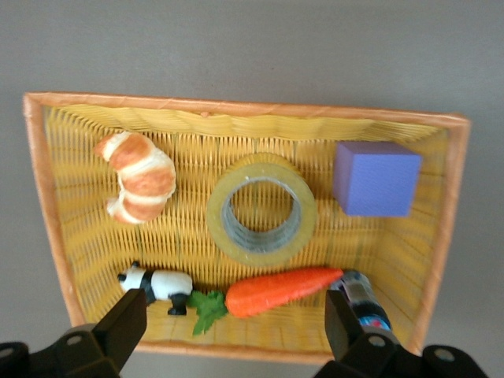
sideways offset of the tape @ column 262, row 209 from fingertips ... Right 2cm.
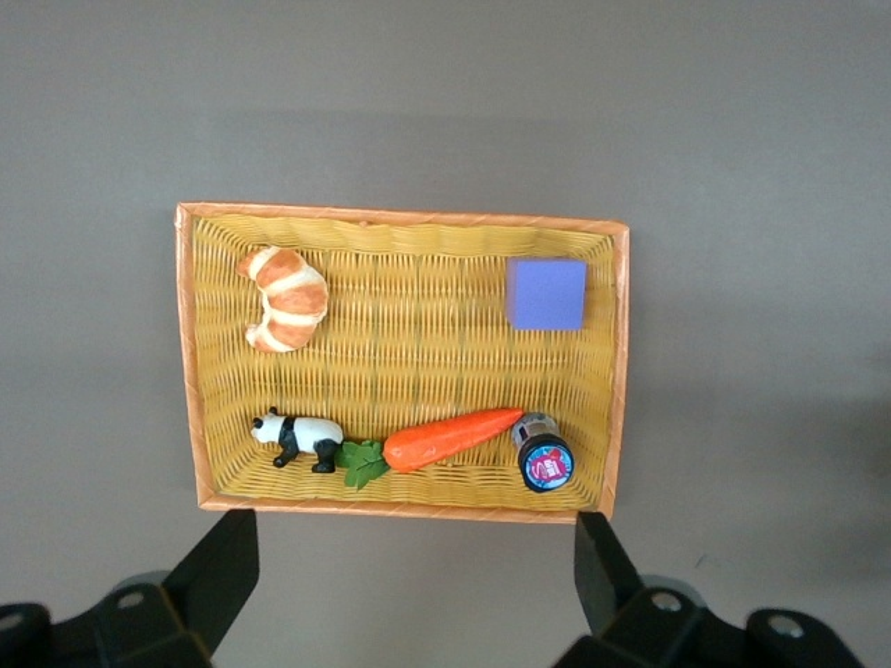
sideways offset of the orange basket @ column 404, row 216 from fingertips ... Left 3cm.
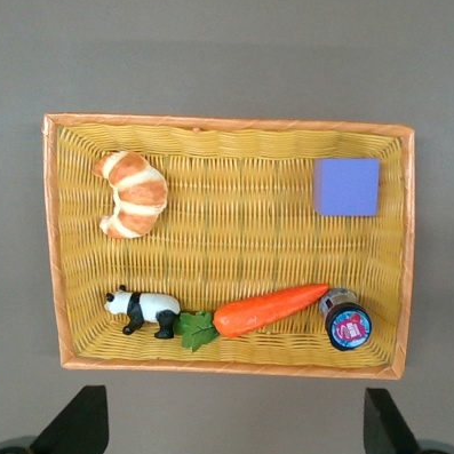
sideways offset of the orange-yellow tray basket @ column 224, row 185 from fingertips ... Left 4cm.
